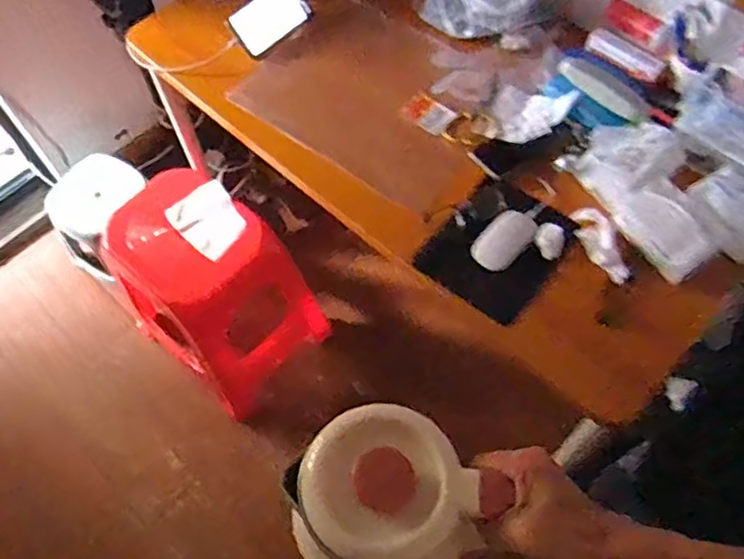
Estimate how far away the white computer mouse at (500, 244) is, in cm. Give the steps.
Endpoints: (479, 265), (529, 215)
Physical span ≈ 10.8 cm
Span in pixels = sqrt((529 - 479)^2 + (265 - 215)^2) = 71 px
Focal length ≈ 630 px
Depth = focal length * physical span / span in pixels = 630 * 10.8 / 71 = 95.8 cm
